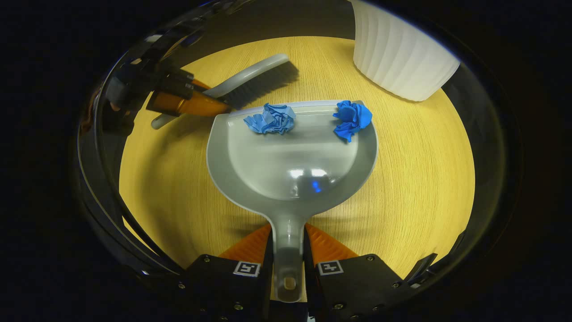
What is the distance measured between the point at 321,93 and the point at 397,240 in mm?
228

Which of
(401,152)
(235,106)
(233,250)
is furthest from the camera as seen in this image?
(235,106)

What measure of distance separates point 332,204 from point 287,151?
2.95 inches

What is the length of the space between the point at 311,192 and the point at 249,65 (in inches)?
10.58

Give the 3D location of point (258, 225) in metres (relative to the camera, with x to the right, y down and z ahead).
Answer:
(-0.027, 0.063, 0.152)

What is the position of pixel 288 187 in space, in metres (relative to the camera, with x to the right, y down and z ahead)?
(0.007, 0.014, 0.149)

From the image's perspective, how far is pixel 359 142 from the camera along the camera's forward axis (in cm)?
13.8

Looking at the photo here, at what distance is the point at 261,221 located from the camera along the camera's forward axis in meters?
0.152

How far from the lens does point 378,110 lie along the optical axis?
0.469ft

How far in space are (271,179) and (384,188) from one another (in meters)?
0.122

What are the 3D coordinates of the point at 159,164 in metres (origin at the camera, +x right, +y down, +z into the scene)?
(-0.218, -0.020, 0.191)

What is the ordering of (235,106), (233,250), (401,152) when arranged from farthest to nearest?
(235,106)
(401,152)
(233,250)

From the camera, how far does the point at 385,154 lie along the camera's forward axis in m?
0.134

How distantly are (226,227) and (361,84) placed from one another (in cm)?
28.5

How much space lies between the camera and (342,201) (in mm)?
118

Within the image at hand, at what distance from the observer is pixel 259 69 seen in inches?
4.59

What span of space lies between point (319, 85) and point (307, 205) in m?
0.175

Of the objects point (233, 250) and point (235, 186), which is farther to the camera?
point (235, 186)

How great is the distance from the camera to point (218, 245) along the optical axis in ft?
0.512

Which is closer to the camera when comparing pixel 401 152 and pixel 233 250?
pixel 233 250

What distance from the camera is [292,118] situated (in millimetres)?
149

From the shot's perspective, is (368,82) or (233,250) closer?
(233,250)

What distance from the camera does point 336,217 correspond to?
0.136m
